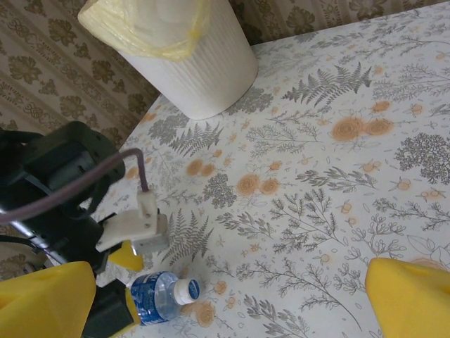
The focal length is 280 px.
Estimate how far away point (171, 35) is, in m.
0.47
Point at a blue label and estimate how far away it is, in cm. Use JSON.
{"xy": [143, 288], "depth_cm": 36.2}
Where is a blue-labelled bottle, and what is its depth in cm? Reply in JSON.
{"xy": [159, 295], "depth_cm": 35.2}
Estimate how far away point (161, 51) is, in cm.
47.9
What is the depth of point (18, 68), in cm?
66.4
